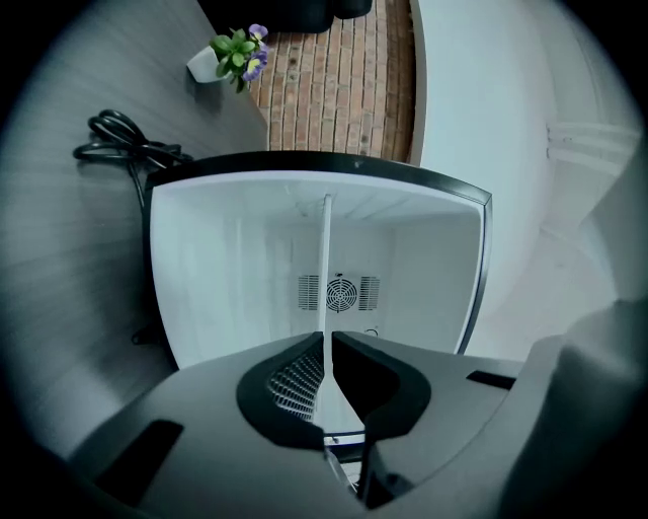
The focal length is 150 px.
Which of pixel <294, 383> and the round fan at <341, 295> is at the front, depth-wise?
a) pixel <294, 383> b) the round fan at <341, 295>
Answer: a)
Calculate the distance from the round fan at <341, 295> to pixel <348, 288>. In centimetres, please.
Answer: 2.3 centimetres.
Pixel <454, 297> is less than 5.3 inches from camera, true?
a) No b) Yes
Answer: a)
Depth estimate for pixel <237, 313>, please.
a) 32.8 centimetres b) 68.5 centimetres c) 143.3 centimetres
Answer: a)
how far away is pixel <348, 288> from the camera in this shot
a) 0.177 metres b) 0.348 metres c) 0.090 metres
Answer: b)
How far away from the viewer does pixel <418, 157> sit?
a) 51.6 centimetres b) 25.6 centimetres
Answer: a)
